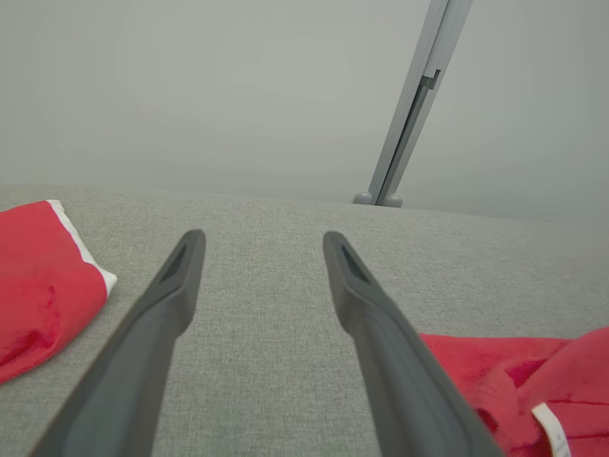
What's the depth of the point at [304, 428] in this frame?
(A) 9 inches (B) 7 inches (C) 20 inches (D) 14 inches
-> B
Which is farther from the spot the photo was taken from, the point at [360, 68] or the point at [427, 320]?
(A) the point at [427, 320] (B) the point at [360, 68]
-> B
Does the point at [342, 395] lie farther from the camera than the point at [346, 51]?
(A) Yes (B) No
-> B
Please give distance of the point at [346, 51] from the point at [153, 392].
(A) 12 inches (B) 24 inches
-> B
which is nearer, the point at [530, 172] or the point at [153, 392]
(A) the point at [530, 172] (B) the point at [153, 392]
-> B
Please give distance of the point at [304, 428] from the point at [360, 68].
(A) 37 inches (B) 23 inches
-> B
